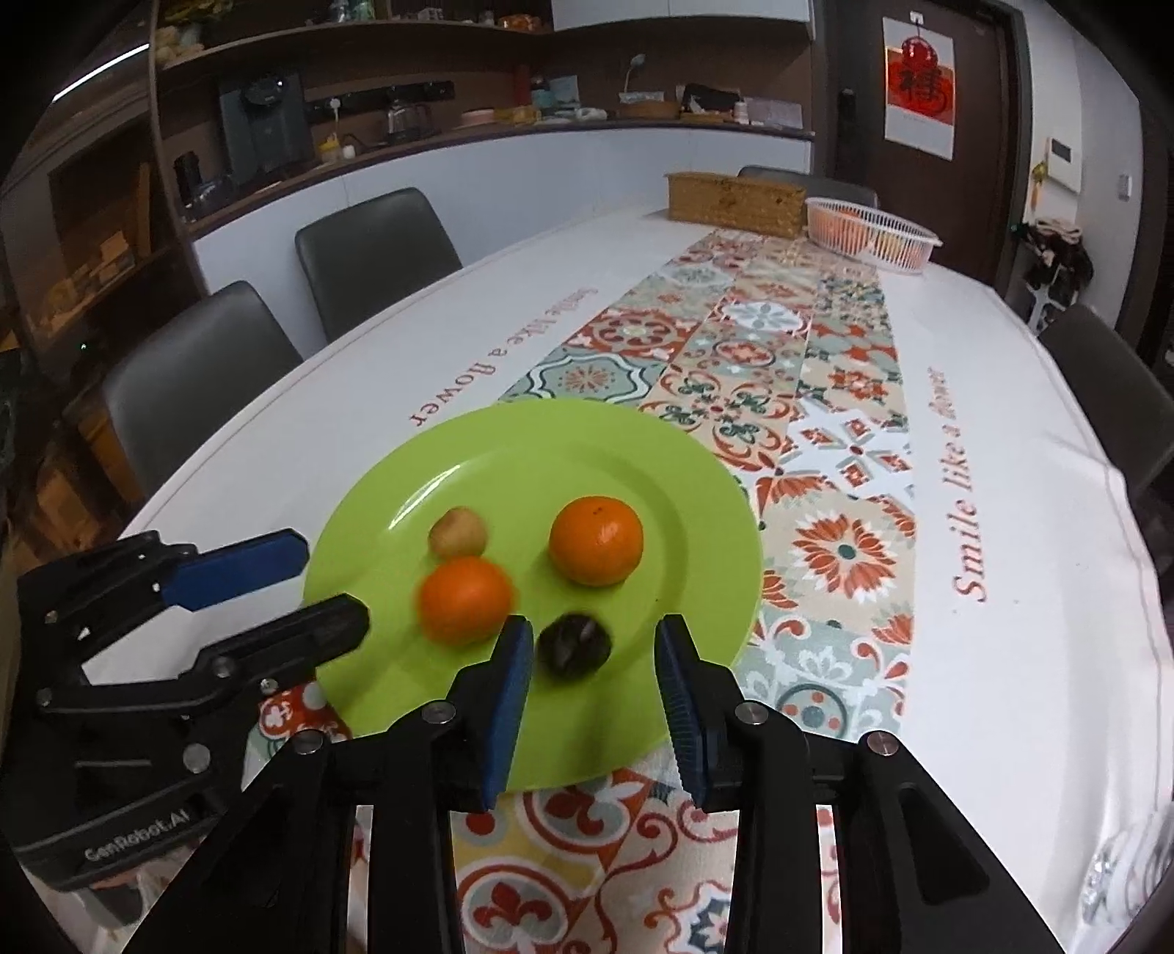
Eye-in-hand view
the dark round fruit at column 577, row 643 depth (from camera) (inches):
6.1
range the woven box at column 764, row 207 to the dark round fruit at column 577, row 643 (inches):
32.0
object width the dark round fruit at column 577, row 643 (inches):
1.0
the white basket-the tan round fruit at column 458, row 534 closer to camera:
tan round fruit
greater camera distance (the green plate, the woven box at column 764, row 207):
woven box
